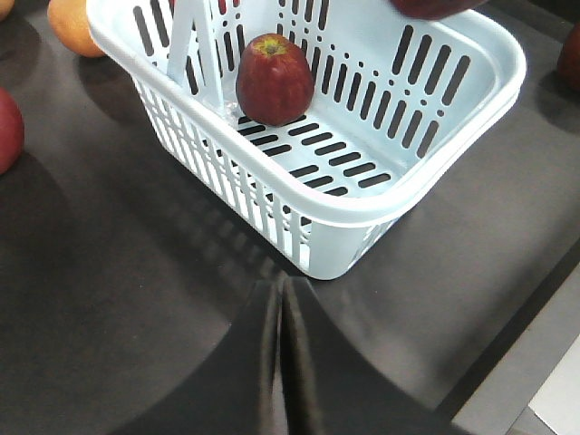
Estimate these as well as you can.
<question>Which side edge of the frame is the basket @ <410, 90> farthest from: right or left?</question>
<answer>left</answer>
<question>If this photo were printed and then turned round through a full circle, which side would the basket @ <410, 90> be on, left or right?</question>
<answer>right</answer>
